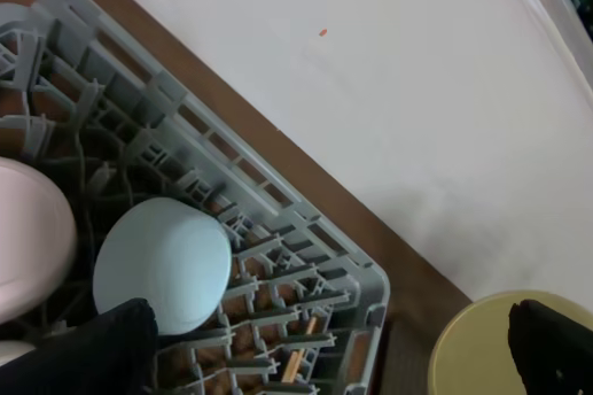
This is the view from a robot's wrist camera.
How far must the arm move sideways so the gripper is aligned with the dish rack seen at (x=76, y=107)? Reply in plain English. Roughly 24.2cm to the left.
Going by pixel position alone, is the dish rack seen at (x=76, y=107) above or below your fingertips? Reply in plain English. The dish rack seen at (x=76, y=107) appears above the fingertips in the photo.
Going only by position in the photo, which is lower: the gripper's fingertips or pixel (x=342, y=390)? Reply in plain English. In the photo, pixel (x=342, y=390) appears lower than the gripper's fingertips.
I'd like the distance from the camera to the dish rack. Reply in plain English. I'd estimate 35.3cm.
